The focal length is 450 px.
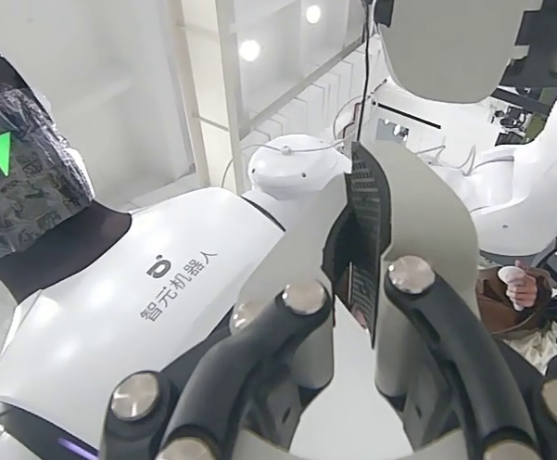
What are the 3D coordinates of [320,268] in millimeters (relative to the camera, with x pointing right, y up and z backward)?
(8, -8, -92)

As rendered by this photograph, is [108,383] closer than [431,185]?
No

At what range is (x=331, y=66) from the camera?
4.578 metres

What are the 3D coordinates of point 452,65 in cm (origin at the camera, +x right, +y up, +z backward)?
(5.7, 5.4, -13.9)

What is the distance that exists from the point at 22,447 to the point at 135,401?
39.8cm

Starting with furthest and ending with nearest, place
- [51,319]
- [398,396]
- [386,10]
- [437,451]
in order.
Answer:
[51,319]
[386,10]
[398,396]
[437,451]

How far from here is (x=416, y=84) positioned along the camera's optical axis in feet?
0.480

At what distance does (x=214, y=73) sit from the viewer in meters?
3.332

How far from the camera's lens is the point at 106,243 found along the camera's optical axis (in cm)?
46.6

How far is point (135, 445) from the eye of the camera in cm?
7.7

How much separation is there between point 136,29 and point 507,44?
3.516 meters

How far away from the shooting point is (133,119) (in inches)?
139.56

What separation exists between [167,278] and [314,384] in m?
0.338

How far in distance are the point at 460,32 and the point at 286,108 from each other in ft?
13.761

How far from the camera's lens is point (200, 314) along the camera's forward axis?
0.401 meters

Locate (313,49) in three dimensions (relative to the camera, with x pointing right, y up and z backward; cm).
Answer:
(29.9, 179.9, -441.5)

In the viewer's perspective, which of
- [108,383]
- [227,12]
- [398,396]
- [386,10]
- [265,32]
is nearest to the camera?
[398,396]

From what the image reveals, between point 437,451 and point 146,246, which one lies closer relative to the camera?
point 437,451

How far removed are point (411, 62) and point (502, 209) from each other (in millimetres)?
362

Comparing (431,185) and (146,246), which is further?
(146,246)

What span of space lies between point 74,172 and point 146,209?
88 millimetres

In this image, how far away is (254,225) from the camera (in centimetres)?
46.0

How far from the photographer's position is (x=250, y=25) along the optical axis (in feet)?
11.799
